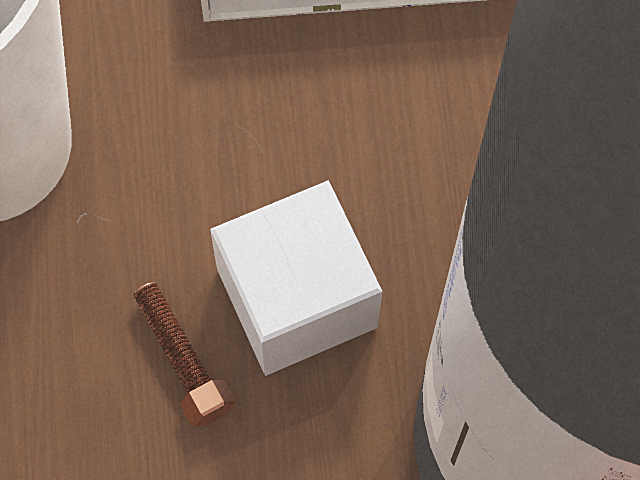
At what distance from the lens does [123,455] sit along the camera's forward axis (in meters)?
0.452

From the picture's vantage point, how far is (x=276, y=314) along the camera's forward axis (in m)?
0.429

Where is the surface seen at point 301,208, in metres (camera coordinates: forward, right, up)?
(0.440, -0.005, 0.009)

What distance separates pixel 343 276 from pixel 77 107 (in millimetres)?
111

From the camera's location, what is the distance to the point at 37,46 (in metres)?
0.391

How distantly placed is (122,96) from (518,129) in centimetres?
27.4

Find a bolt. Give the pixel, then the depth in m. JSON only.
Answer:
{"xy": [187, 366], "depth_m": 0.451}

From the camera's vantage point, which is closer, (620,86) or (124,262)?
(620,86)

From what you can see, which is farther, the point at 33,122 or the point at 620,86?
the point at 33,122

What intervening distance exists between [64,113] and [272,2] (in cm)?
8.2

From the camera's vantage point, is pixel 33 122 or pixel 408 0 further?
pixel 408 0

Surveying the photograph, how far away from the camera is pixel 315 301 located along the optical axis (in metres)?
0.430

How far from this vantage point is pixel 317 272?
17.05 inches

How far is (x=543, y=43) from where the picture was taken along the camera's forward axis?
0.752ft

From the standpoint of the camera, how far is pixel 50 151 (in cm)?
45.4

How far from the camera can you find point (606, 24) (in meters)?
0.216

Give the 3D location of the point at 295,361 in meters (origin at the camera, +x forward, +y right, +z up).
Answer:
(0.459, -0.007, -0.035)

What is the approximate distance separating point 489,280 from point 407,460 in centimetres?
17.8
